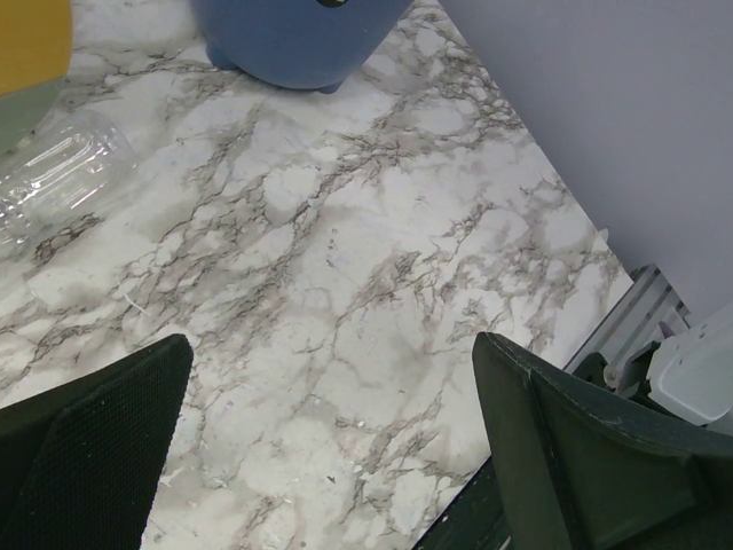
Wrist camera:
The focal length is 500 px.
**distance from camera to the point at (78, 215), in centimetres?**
roughly 38.9 cm

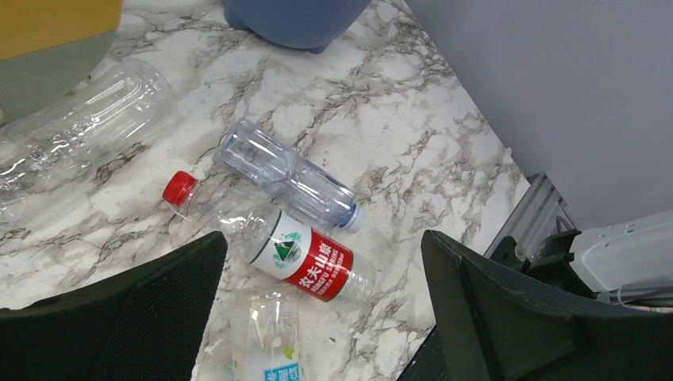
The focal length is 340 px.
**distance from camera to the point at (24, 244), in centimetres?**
roughly 27.9 cm

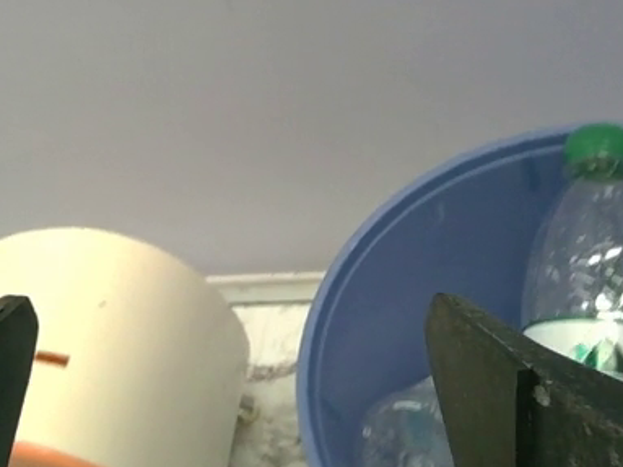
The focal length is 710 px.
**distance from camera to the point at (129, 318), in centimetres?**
roughly 46.8 cm

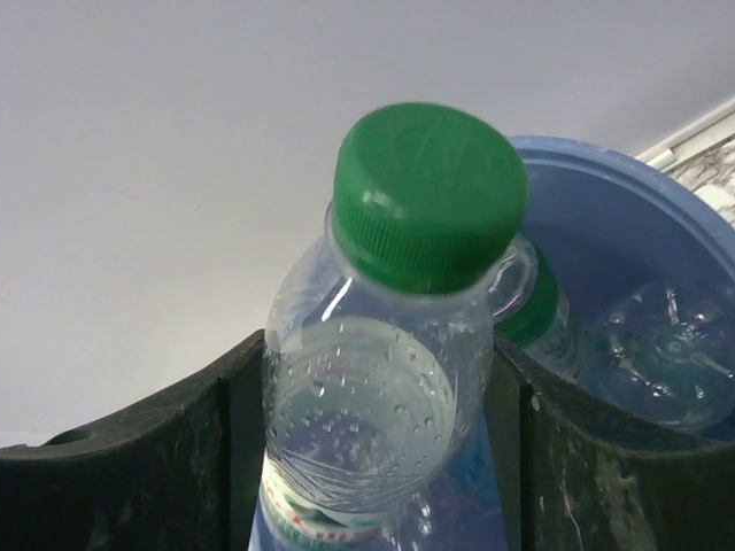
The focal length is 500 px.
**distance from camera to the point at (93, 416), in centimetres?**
roughly 82.5 cm

